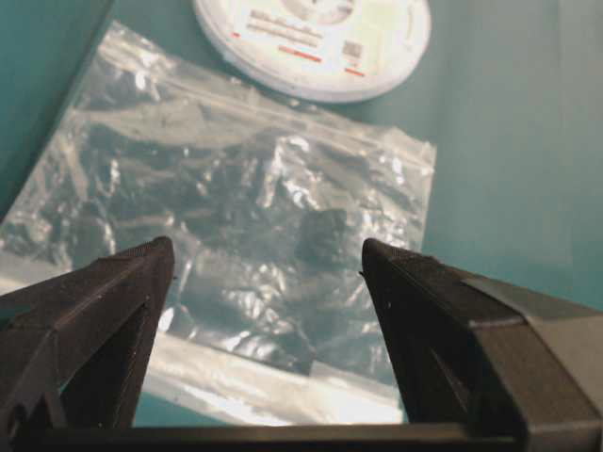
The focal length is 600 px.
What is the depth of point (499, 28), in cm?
48.7
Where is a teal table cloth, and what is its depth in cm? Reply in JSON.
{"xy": [509, 123], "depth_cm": 43.9}
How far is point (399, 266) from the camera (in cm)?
12.3
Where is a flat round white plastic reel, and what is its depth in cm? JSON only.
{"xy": [316, 39], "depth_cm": 42.4}
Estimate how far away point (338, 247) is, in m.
0.355
